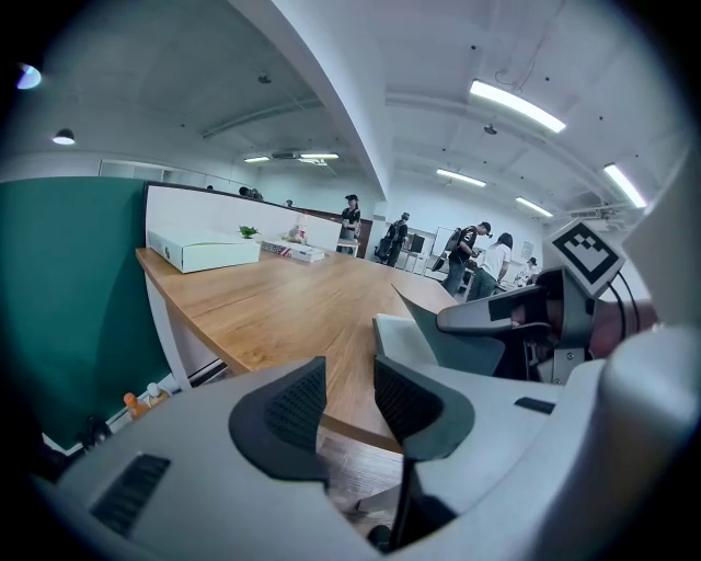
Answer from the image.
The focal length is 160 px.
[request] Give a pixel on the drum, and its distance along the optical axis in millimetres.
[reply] Not found.
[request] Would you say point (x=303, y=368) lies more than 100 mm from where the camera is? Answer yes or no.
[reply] No.
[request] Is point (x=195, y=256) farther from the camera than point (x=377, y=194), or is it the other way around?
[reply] Point (x=377, y=194).
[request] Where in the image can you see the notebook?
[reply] (x=408, y=334)
